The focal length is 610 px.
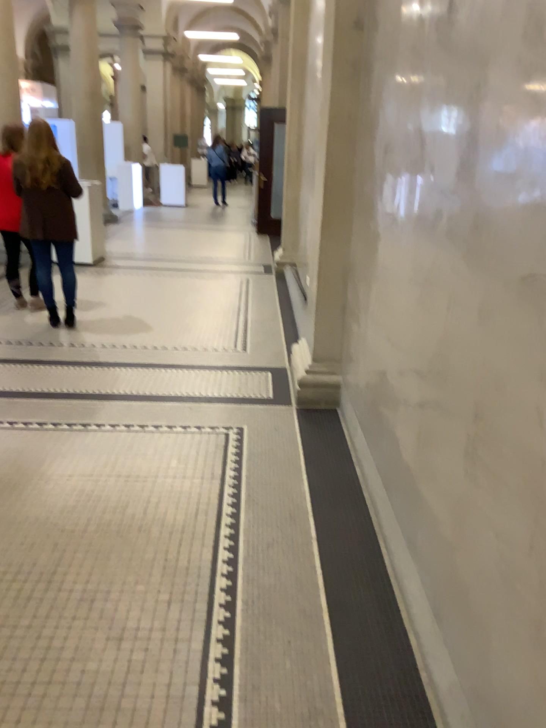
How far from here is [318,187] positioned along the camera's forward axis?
3484mm

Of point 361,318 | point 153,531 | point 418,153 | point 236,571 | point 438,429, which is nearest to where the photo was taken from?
point 438,429

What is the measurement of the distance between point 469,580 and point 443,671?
1.21ft

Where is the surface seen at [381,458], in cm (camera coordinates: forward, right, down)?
(248, 44, 39)

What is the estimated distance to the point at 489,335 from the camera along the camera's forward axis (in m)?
1.41

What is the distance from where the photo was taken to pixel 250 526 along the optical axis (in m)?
2.59

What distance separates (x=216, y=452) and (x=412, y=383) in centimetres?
146

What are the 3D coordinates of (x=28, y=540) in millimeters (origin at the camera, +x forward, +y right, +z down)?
(2428, -983, 714)

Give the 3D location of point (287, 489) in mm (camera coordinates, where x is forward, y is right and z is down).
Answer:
(2893, 62, 607)

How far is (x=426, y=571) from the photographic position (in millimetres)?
1846

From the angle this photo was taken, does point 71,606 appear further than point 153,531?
No

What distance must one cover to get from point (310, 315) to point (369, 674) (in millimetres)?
2260

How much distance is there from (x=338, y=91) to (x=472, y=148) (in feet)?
6.32

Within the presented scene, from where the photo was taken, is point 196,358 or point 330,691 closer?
point 330,691

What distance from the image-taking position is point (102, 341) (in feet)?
15.9

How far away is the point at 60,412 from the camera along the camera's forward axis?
3.60 m

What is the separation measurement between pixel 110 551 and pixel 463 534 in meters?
1.43

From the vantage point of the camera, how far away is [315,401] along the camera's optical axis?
3809 millimetres

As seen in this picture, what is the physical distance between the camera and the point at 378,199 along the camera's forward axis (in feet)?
8.66

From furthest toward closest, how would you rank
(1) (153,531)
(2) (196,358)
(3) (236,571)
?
(2) (196,358) > (1) (153,531) > (3) (236,571)

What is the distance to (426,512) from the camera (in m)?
1.86

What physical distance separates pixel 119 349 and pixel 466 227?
11.6ft

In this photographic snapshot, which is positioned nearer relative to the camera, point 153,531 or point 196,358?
point 153,531
